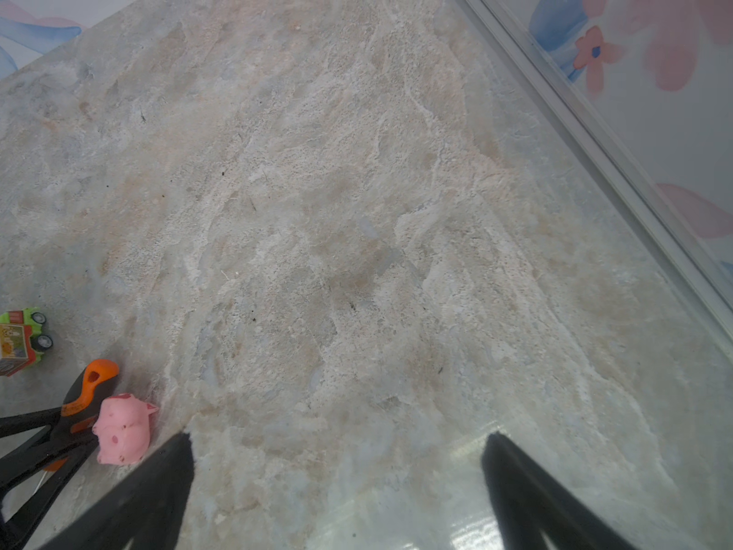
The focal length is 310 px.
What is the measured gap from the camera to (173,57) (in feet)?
1.013

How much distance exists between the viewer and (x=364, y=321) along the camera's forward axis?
0.750ft

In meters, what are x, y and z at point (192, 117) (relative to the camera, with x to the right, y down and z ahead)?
(-0.170, -0.144, 0.288)

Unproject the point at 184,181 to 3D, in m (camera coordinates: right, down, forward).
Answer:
(-0.168, -0.081, 0.271)

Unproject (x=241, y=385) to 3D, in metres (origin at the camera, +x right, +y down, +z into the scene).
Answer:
(-0.094, 0.077, 0.224)

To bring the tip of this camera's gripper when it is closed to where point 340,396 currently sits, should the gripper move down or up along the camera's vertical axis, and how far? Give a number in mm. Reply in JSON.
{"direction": "down", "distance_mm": 30}

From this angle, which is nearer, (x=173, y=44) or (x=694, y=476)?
(x=694, y=476)

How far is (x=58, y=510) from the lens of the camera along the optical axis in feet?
0.698

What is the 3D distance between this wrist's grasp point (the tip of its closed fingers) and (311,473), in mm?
139

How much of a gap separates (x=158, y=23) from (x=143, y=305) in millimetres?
299

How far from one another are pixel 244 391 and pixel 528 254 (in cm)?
22.6

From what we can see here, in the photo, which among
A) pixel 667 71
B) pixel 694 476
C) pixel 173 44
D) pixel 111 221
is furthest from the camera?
pixel 173 44

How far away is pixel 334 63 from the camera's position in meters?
0.286

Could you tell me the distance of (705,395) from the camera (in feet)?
0.667

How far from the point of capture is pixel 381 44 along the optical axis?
0.287 metres

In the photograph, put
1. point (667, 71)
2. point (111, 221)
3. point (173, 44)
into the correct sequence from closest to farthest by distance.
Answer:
point (667, 71)
point (111, 221)
point (173, 44)

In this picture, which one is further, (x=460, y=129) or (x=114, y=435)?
(x=460, y=129)

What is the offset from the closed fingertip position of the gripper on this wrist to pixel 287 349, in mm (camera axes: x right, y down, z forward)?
(-51, 2, 134)

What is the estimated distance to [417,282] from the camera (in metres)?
0.232

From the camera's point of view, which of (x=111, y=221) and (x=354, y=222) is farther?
(x=111, y=221)

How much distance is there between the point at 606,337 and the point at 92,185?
17.47 inches

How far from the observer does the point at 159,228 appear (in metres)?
0.262

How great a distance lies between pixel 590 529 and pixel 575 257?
0.658 feet

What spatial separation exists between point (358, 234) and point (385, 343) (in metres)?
0.081

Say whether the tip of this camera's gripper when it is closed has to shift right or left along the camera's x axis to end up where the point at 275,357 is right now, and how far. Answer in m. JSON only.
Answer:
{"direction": "left", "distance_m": 0.060}

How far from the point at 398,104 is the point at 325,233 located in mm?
125

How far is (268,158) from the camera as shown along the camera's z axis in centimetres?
26.9
